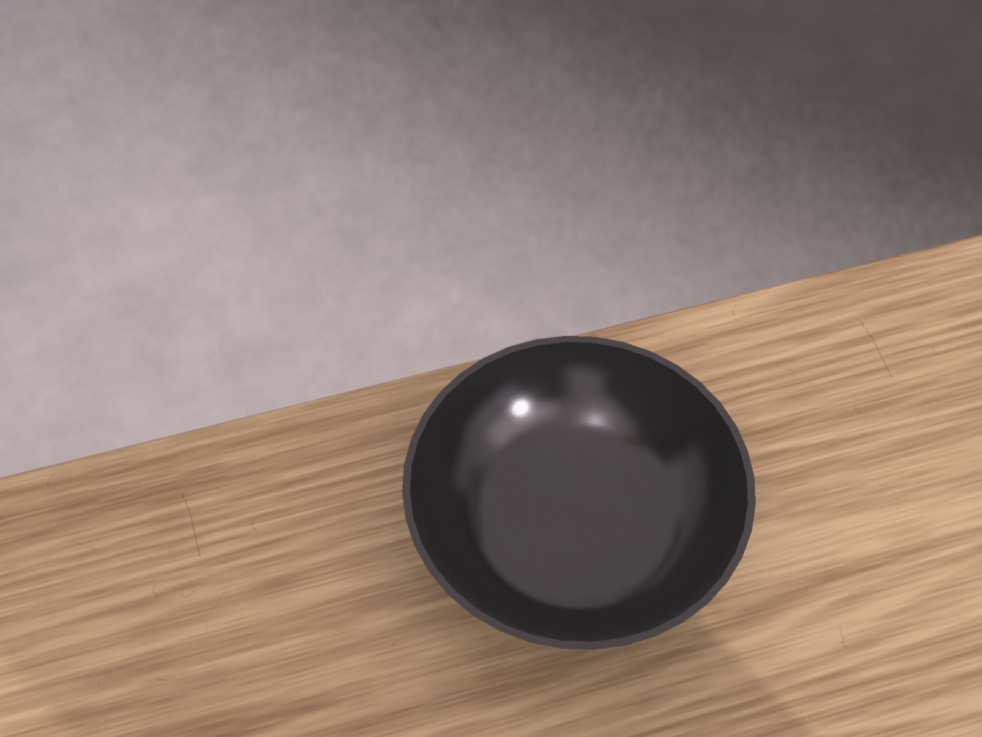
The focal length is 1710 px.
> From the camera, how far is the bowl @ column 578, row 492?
0.69 meters
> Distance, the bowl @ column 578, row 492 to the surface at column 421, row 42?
1.45 meters
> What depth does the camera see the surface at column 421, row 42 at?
2.07 meters
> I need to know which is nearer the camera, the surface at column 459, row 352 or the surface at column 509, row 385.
The surface at column 509, row 385
